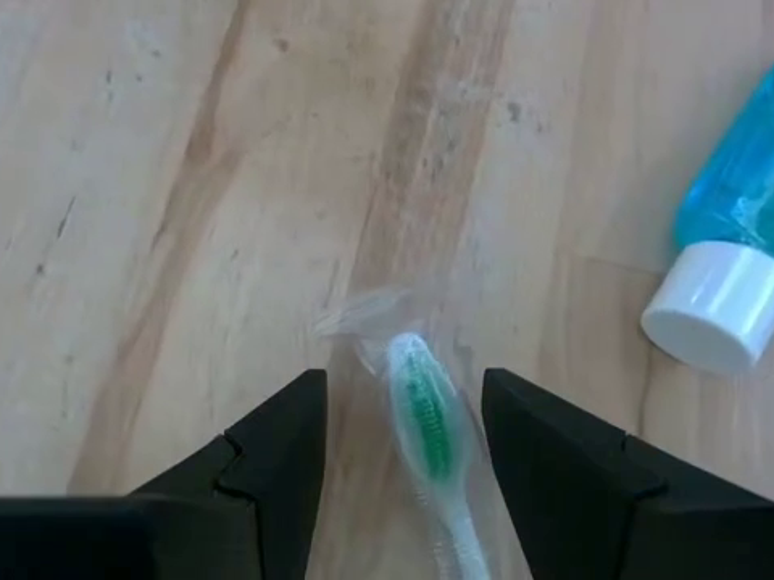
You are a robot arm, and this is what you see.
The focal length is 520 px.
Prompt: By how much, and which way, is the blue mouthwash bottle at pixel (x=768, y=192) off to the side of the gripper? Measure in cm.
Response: right: 7.8 cm

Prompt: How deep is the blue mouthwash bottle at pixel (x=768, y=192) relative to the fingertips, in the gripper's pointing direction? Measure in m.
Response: 0.015 m

